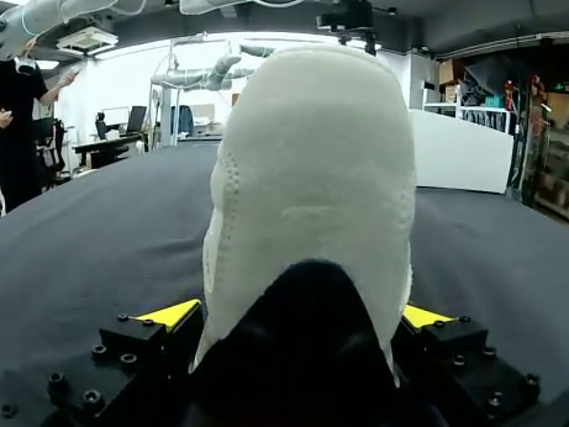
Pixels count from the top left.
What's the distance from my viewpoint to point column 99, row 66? 387 centimeters.
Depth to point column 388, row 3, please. 328 centimeters.
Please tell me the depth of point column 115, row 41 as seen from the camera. 329 centimeters.
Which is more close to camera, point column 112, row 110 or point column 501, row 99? Point column 501, row 99.
